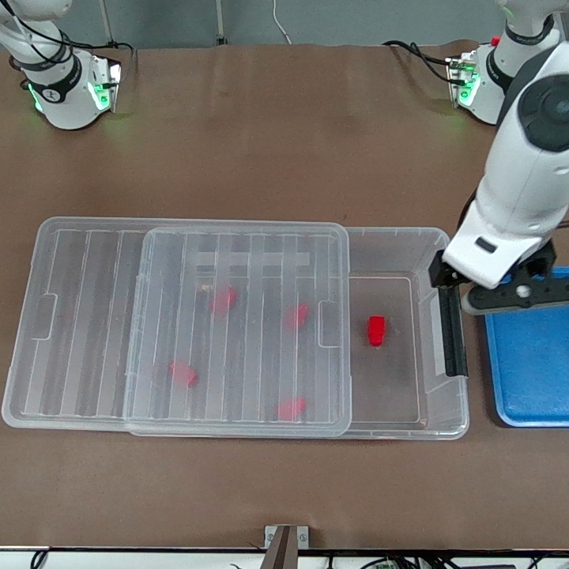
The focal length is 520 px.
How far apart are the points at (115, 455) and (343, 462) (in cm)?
44.7
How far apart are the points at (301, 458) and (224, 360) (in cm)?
27.6
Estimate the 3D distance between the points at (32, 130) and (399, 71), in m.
0.945
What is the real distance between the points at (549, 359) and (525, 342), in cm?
5.7
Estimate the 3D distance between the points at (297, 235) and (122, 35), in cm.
201.2
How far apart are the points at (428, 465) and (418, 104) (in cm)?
86.5
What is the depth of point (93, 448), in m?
1.030
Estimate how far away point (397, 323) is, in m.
1.108
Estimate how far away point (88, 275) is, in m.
0.949
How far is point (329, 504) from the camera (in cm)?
98.2
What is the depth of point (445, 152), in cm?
126.3
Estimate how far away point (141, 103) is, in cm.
133.0
